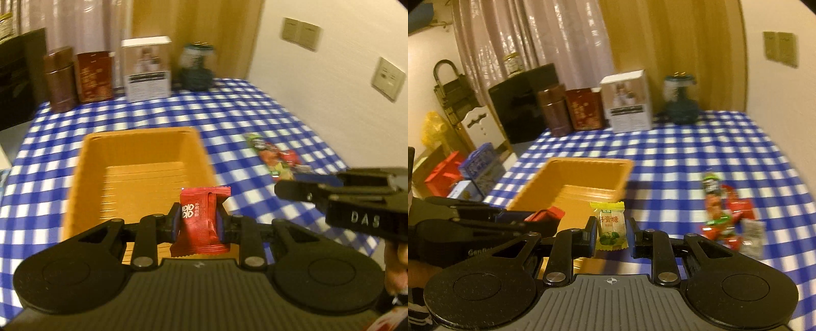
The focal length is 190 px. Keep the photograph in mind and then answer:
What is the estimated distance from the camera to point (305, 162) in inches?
16.64

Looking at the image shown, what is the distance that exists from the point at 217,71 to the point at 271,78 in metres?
0.226

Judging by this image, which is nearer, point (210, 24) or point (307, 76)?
point (307, 76)

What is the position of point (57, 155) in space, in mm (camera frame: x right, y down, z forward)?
(-315, -12, 340)

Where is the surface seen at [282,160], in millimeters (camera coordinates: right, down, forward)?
(180, 0, 383)

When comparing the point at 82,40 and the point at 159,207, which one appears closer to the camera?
the point at 159,207

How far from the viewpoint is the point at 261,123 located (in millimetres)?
525

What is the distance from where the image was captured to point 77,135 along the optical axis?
396 mm

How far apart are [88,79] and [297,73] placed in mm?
672

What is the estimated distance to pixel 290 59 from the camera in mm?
544

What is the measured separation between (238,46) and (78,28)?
3.799 ft

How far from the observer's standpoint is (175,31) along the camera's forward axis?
54.3 cm

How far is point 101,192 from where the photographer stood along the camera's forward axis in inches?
11.71

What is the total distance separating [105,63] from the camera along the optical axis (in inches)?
17.56

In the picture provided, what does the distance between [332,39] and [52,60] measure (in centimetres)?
80.3

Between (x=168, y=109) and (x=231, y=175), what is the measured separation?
0.275 m

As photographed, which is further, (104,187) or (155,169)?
(155,169)

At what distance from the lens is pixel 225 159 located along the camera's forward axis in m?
0.400

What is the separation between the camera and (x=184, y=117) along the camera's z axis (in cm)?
50.1

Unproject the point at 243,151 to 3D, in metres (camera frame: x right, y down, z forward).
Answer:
(0.100, -0.021, 0.423)

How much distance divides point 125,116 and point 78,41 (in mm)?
1134

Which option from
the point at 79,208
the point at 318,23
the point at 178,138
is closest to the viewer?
the point at 79,208

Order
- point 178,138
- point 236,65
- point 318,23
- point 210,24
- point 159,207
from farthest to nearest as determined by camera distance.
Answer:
point 236,65, point 210,24, point 318,23, point 178,138, point 159,207
